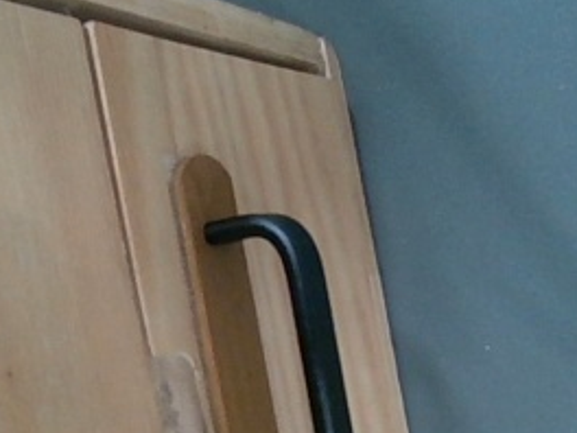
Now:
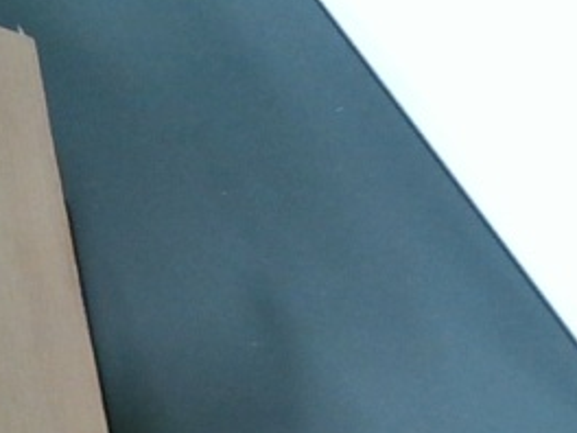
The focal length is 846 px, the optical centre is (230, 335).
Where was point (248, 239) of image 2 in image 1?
out of view
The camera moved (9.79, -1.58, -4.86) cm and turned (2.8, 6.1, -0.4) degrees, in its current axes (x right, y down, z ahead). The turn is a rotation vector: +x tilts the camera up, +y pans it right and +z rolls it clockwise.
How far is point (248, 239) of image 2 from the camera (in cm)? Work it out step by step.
In image 1: out of view, so can't triangulate
Estimated depth ≈ 38.3 cm
